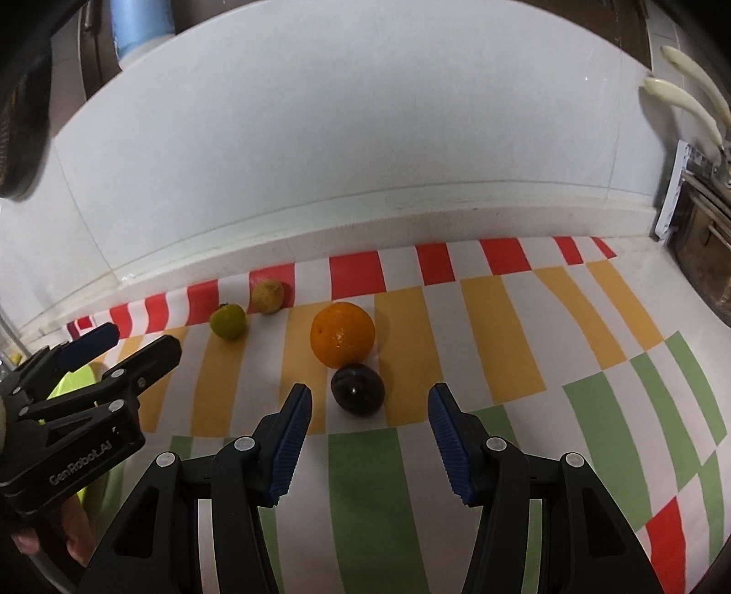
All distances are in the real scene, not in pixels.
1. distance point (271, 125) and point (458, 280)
19.5 cm
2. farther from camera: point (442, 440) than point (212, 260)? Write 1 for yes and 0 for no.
0
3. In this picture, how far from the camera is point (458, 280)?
22.3 cm
